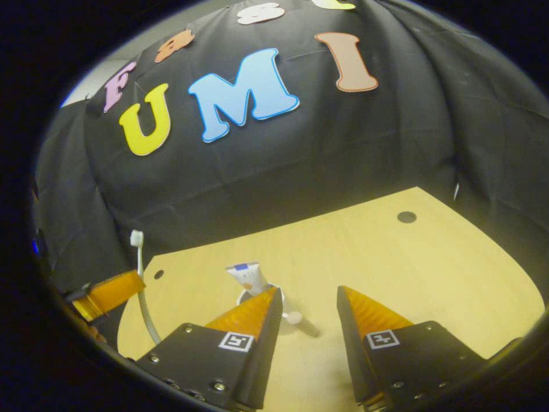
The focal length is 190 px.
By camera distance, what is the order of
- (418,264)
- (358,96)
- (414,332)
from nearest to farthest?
(414,332), (418,264), (358,96)

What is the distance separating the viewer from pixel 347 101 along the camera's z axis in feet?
1.53

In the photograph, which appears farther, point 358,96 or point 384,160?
point 384,160

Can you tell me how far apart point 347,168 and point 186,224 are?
663 millimetres

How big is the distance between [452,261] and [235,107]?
2.440 ft

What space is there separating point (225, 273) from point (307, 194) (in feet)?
1.26

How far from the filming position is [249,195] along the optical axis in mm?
635

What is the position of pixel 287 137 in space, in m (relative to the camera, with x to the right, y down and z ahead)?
(0.033, -0.241, 0.537)

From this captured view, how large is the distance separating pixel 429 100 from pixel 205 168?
0.87m

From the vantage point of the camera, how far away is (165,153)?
59.2 cm

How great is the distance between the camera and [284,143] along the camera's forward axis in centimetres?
54.7

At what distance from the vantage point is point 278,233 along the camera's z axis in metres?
0.57

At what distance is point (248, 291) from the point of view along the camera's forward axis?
0.24 meters

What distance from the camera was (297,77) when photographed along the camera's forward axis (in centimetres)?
44.5

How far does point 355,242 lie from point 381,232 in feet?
0.25

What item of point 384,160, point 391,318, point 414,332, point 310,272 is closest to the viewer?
point 414,332

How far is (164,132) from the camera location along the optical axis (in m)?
0.56

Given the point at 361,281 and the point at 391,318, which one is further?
the point at 361,281

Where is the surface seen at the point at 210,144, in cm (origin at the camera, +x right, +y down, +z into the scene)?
(-22.4, -23.2, 57.1)

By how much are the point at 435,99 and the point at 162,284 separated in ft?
4.03

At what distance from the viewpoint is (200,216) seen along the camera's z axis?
687mm

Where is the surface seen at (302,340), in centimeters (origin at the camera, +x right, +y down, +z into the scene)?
(3.3, 25.3, 22.9)

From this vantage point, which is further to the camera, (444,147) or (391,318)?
(444,147)
